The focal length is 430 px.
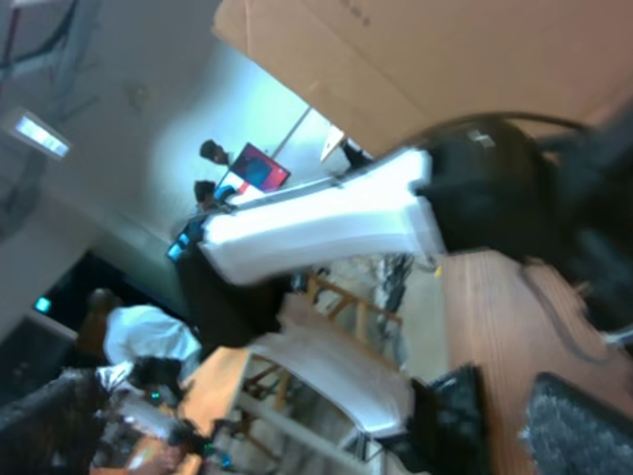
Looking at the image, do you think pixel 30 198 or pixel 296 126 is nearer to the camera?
pixel 296 126

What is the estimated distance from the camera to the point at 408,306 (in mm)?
2436

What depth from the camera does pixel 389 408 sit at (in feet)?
1.529

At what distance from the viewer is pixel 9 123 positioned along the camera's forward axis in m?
3.980

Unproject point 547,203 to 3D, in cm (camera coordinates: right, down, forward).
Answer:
(13.6, -2.0, 24.8)

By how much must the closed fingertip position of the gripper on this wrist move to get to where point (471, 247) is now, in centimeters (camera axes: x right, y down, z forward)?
(9.6, -2.8, 17.1)

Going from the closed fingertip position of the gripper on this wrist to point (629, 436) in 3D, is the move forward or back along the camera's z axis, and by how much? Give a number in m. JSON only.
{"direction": "back", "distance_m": 0.031}

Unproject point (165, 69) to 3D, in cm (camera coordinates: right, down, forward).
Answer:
(-133.6, -149.2, 379.4)

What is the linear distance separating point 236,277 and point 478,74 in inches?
27.16

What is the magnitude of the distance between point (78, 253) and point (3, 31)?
2381mm

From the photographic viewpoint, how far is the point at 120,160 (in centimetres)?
429.6

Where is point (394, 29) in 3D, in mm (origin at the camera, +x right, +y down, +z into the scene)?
(148, -391, 797)

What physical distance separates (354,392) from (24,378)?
464.4cm

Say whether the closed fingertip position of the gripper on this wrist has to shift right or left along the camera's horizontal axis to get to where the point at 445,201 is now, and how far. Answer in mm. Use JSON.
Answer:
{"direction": "right", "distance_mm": 76}

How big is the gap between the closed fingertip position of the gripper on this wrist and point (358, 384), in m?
0.380

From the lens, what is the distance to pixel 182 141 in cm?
411.1

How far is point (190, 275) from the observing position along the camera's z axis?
35.0 cm

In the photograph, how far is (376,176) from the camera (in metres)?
0.294

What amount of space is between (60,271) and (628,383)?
524.3 centimetres

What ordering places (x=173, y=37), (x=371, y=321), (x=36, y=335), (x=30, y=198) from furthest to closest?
(x=30, y=198) → (x=36, y=335) → (x=173, y=37) → (x=371, y=321)

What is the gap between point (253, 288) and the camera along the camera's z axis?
0.377 metres

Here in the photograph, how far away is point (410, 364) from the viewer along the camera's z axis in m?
2.070

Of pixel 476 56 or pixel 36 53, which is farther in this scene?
pixel 36 53

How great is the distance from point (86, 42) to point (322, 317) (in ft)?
14.009

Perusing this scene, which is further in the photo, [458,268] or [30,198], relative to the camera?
[30,198]

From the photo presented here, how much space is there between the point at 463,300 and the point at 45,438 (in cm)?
76.7

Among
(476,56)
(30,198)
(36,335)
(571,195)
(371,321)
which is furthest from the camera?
(30,198)
